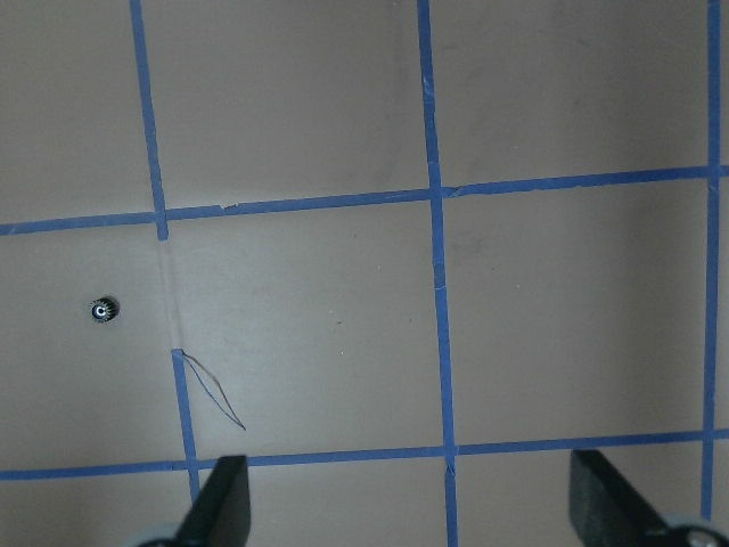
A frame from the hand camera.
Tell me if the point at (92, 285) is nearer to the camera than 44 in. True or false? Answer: True
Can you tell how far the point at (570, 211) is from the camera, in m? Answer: 0.463
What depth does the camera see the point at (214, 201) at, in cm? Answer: 47.3
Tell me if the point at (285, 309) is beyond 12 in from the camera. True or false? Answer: True
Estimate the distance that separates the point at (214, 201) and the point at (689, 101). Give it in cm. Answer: 41.8
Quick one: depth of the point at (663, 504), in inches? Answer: 19.7
